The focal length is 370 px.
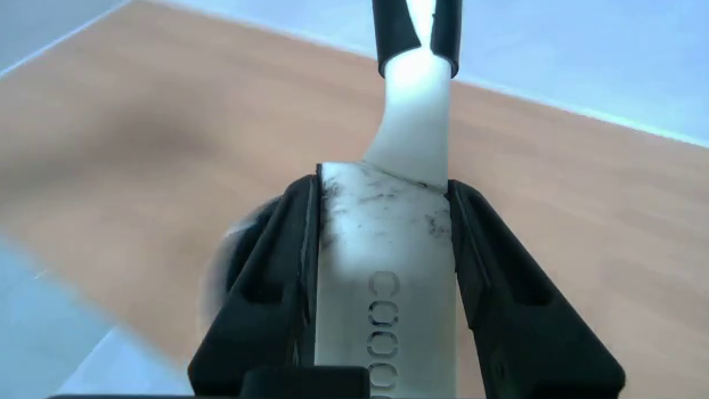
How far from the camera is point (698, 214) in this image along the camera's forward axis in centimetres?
44.7

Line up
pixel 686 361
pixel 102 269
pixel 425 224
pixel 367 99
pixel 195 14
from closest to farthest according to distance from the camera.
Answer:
pixel 425 224, pixel 686 361, pixel 102 269, pixel 367 99, pixel 195 14

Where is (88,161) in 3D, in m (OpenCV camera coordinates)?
(-0.432, -0.062, 0.598)

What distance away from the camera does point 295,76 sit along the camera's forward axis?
68.8 centimetres

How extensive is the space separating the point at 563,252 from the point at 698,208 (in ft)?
0.618

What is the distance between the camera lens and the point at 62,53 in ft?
2.632

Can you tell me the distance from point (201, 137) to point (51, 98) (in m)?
0.372

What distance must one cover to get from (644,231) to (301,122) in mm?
493

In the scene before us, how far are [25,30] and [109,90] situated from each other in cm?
22.1

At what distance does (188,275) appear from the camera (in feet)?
1.485

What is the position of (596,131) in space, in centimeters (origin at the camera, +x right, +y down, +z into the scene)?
(35.3, -9.9, 53.7)

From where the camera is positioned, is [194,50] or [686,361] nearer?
[686,361]

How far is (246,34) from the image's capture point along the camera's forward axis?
0.801 meters

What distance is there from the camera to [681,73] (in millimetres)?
458

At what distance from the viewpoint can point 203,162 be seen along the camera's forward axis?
57.1cm

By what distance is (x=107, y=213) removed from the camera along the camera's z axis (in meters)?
0.525

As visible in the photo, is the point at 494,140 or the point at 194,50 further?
the point at 194,50
